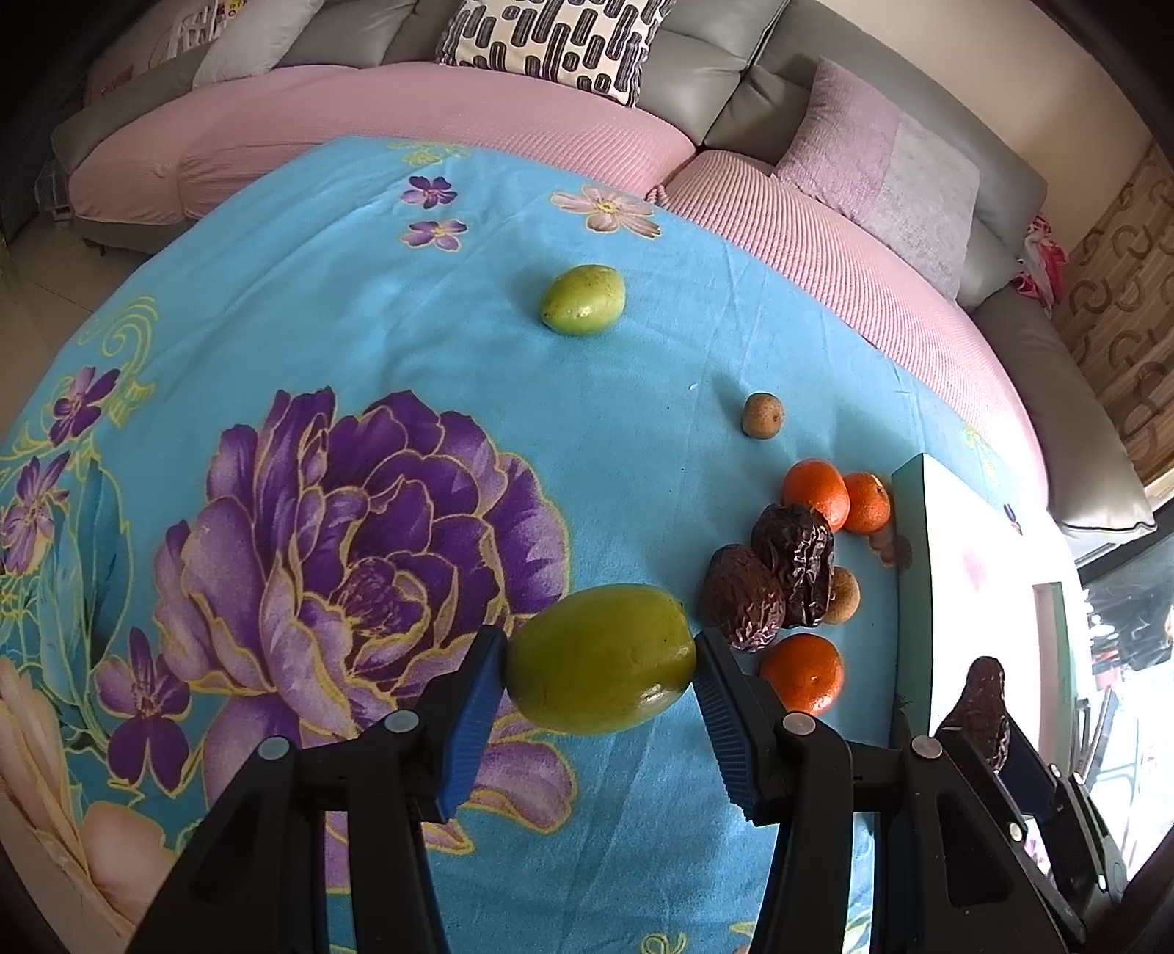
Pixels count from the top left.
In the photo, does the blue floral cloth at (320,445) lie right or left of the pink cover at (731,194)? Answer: left
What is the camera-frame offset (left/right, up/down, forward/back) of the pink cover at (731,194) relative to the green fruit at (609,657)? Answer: 163 millimeters right, 426 millimeters up and 324 millimeters forward
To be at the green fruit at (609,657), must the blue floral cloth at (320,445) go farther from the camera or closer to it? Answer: closer
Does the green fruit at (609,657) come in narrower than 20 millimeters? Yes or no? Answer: no
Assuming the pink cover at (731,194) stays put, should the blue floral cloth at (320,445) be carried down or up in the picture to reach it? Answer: up
